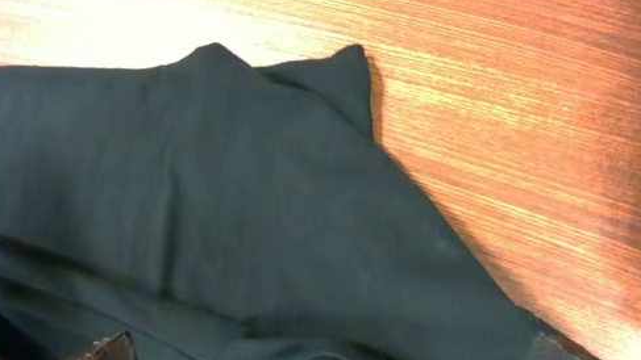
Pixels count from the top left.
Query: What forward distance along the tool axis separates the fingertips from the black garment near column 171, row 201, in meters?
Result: Around 0.235 meters.
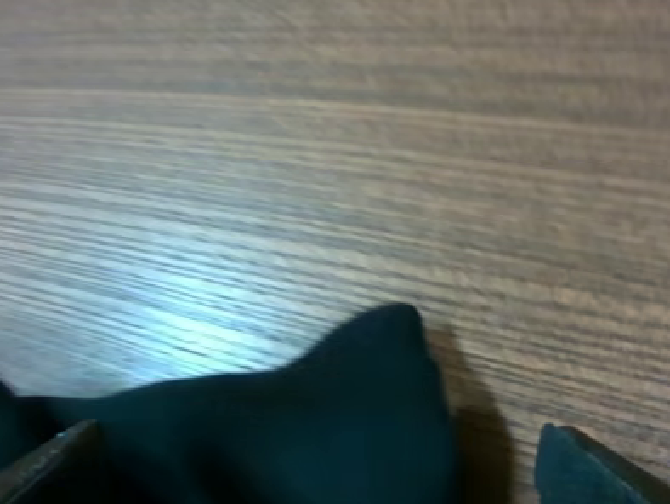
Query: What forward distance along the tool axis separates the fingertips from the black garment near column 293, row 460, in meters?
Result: Around 0.008 meters.
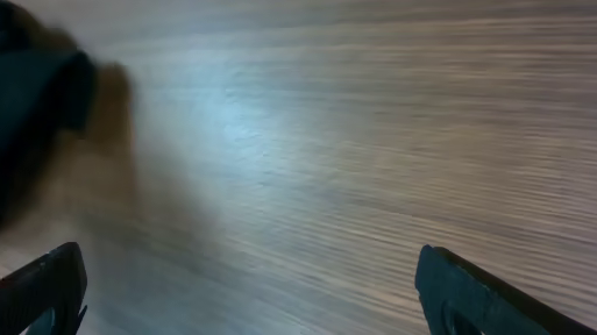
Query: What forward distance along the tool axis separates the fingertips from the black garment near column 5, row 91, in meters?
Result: Around 0.237 meters.
